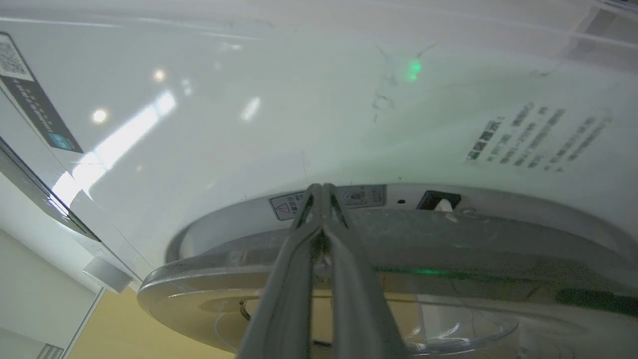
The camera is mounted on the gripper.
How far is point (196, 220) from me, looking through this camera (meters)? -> Depth: 0.172 meters.
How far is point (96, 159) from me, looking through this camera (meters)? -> Depth: 0.144 meters.
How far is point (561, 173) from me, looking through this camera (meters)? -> Depth: 0.108 meters.
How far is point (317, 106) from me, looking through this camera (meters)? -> Depth: 0.098 meters.
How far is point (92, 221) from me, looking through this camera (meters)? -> Depth: 0.204 meters.
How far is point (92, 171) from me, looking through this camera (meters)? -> Depth: 0.154 meters.
